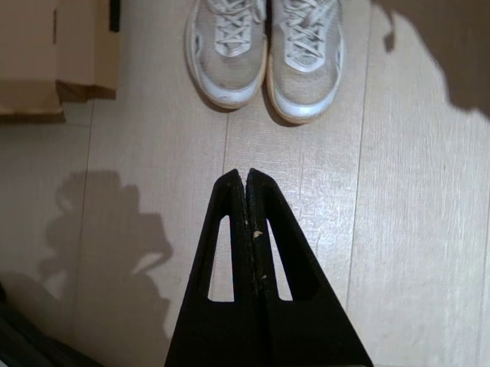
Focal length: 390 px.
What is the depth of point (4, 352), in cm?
34.4
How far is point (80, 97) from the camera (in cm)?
52.7
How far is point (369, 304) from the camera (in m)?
0.586
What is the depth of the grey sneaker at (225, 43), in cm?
57.1
